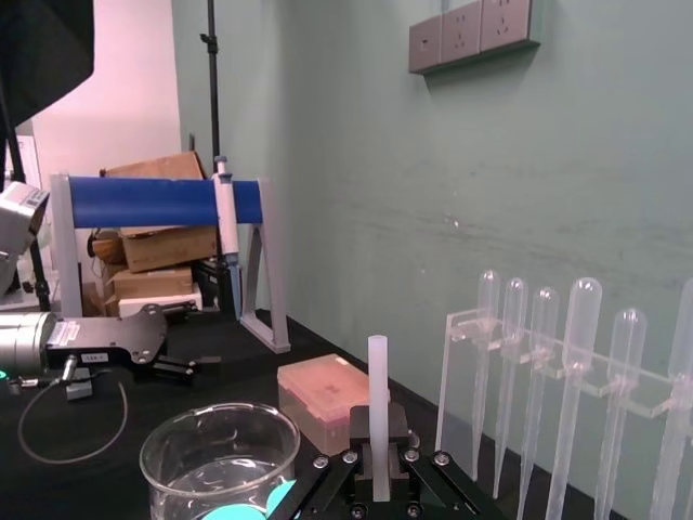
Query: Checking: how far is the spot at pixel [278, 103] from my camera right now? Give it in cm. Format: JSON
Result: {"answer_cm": 139.9}
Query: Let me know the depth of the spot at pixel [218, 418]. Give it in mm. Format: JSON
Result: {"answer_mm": 306}
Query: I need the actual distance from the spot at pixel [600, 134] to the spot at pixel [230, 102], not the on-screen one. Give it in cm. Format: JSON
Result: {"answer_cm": 153.2}
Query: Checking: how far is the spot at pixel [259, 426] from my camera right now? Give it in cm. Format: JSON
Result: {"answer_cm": 30.7}
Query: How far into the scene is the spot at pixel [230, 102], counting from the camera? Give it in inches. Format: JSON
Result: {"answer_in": 69.5}
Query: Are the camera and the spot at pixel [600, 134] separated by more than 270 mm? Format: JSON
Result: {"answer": true}
